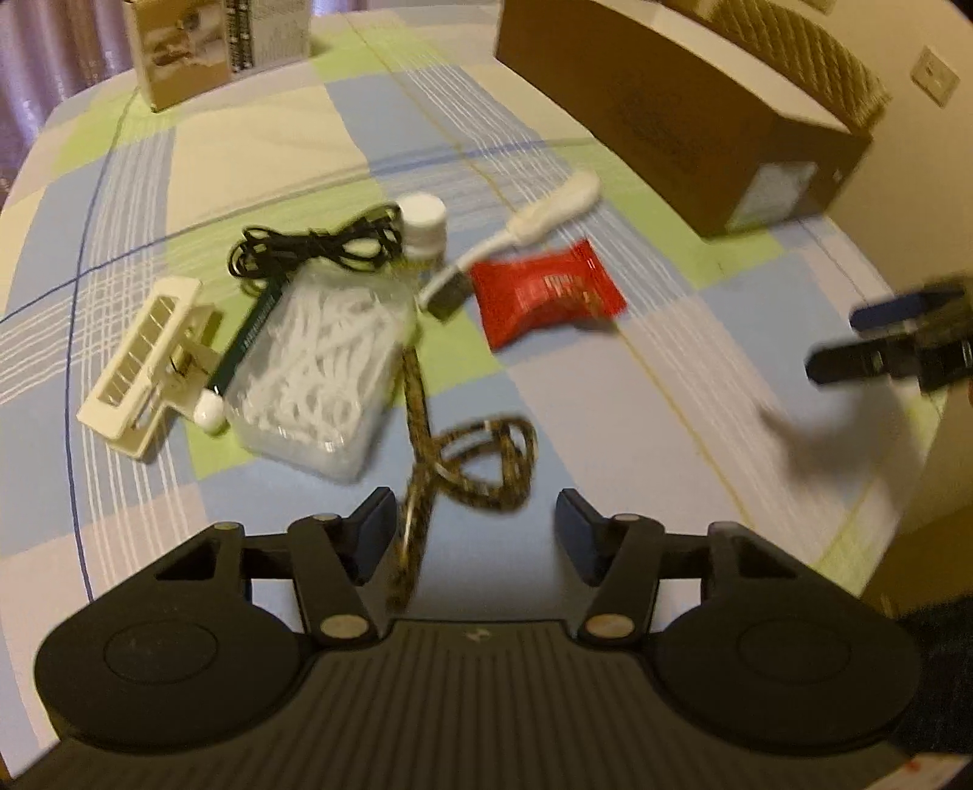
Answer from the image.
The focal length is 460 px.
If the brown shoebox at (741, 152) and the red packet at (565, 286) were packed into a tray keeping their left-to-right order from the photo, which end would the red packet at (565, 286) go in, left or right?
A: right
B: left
B
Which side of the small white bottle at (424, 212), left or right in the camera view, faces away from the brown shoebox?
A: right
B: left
B
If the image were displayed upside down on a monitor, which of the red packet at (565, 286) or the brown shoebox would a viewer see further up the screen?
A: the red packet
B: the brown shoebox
A
